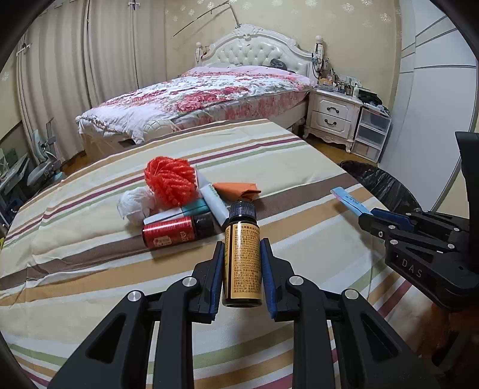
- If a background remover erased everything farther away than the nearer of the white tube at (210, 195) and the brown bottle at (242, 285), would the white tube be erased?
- Yes.
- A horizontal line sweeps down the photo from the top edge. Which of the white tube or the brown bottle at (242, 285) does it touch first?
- The white tube.
